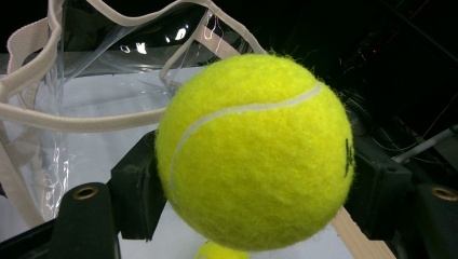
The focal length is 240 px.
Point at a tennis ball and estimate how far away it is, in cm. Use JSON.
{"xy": [255, 139], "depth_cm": 5.7}
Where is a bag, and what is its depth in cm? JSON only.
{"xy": [102, 64], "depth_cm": 40.3}
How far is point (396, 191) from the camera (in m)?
0.068
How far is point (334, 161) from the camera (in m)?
0.062
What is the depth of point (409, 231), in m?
0.065
